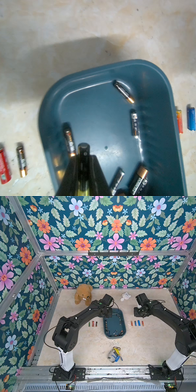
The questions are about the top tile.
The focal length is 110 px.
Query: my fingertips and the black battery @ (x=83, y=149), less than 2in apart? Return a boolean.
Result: True
